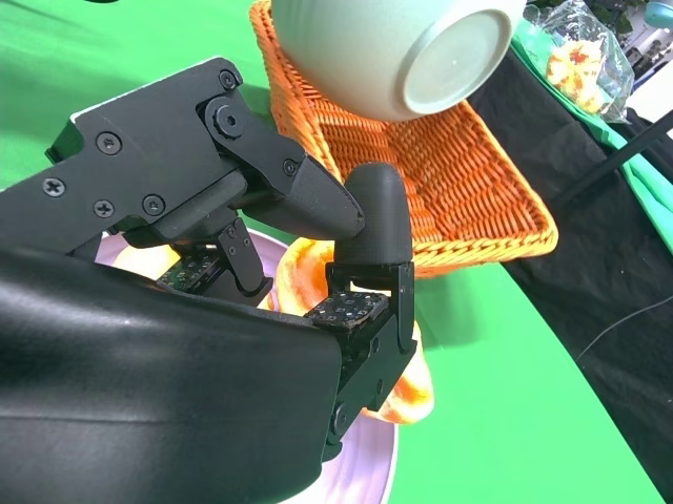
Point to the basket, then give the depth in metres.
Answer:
[452,179], 0.400 metres

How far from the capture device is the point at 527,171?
830mm

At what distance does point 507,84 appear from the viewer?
86.8 centimetres

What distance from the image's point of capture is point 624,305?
2.274ft

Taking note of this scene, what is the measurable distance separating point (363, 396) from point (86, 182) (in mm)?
82

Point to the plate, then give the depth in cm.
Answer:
(368,474), 21.5 cm

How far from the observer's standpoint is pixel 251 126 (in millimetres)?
89

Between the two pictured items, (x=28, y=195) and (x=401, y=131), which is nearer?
(x=28, y=195)

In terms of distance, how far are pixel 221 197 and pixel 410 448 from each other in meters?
0.23

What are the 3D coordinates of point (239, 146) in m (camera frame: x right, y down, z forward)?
(-0.021, -0.022, 0.086)

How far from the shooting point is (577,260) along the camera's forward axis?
2.484 ft

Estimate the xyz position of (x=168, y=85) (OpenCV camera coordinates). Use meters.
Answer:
(-0.032, -0.031, 0.077)

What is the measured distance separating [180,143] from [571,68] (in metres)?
0.96

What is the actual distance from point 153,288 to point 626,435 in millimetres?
860

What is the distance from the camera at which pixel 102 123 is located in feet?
0.22

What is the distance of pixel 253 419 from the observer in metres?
0.07

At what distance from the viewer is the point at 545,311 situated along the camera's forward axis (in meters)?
0.80

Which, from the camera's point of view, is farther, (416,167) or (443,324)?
(416,167)

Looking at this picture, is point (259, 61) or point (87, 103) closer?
point (87, 103)
